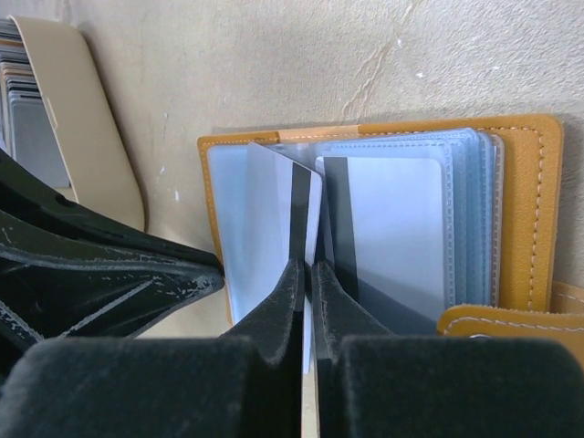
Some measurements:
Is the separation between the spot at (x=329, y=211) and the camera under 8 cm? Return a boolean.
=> False
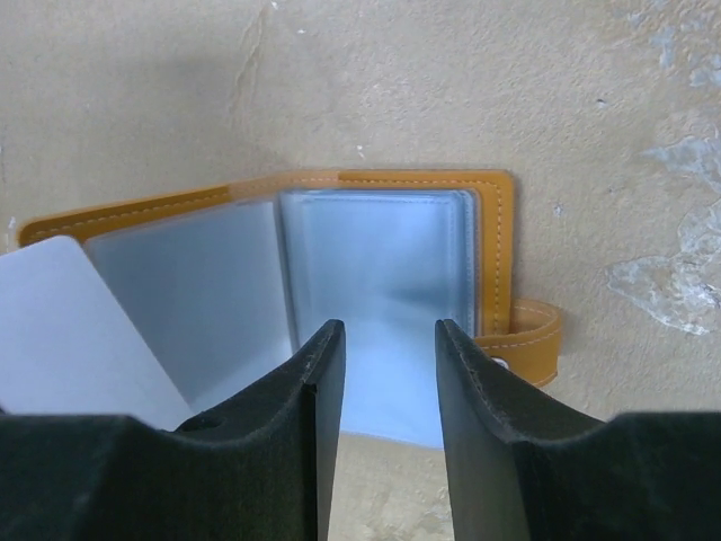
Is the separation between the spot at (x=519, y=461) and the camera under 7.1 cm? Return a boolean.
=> True
